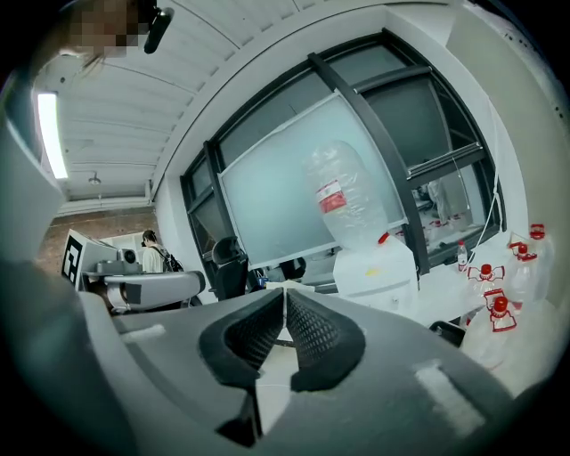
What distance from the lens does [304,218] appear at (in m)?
1.143

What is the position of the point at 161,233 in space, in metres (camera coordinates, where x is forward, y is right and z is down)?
(2.143, -2.495, 0.169)

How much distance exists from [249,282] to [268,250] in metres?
0.492

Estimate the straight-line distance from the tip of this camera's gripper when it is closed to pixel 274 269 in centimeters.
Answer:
149.4

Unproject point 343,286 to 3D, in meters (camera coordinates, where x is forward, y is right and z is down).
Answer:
(0.458, 0.217, 0.229)

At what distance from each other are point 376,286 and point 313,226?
75.0 centimetres

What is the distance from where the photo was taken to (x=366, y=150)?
2.723ft

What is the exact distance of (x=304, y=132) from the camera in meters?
1.024

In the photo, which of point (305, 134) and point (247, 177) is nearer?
point (305, 134)

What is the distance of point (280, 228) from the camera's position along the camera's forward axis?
4.165ft

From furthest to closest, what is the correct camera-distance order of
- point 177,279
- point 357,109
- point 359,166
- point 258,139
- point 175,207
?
point 175,207
point 258,139
point 357,109
point 359,166
point 177,279

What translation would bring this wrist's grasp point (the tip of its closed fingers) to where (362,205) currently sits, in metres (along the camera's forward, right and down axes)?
(0.329, 0.276, -0.124)

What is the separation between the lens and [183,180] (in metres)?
1.973

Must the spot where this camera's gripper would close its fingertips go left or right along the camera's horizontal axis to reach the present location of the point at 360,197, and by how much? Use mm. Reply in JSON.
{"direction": "right", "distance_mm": 271}

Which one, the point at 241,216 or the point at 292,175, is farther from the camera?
the point at 241,216

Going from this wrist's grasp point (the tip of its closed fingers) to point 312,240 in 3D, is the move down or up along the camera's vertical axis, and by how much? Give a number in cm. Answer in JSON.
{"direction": "down", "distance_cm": 8.1}

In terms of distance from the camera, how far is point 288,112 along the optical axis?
1112 millimetres

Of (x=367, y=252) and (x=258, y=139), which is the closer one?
(x=367, y=252)

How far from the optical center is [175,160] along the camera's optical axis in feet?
5.211

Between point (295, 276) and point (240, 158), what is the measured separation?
1.580 m

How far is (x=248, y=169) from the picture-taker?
1.343m

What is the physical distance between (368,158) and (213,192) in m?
1.702

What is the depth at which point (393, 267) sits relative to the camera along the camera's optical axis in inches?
14.71

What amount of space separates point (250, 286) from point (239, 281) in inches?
24.78

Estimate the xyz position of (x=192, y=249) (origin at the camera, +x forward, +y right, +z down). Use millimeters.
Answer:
(1820, -1429, 376)

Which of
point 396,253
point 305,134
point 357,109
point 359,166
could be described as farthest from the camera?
point 305,134

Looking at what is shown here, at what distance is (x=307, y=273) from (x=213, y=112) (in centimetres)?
227.7
